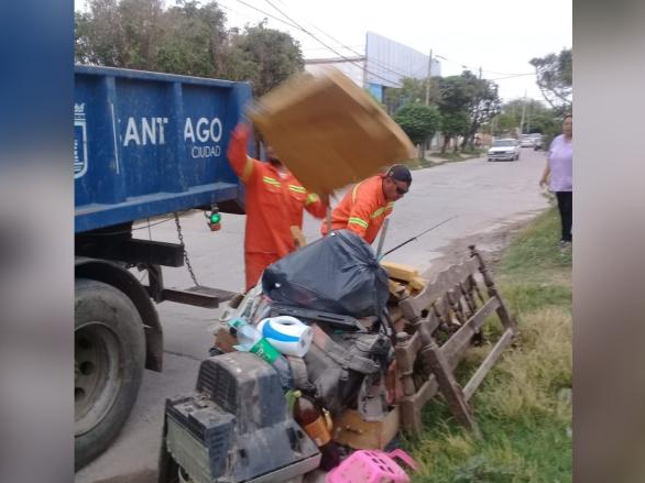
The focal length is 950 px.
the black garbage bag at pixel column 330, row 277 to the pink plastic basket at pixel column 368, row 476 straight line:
105 cm
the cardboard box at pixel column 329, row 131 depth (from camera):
479 cm
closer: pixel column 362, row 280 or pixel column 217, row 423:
Pixel column 217, row 423
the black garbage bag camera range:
493 cm
